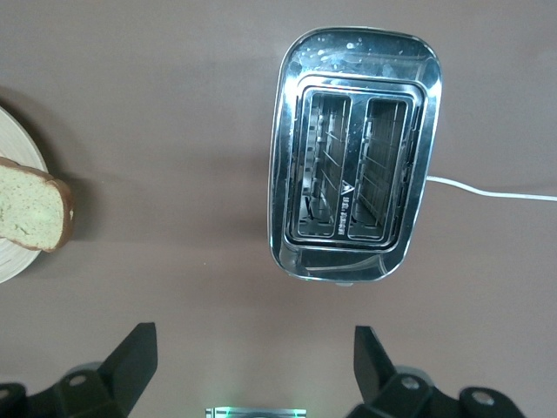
### what's the in-plane offset to the bread from the tool tip's line
In millimeters, please.
left: 321; up: 39

### How far forward along the gripper's axis does the bread sit relative to the gripper's fingertips, in millimeters?
303

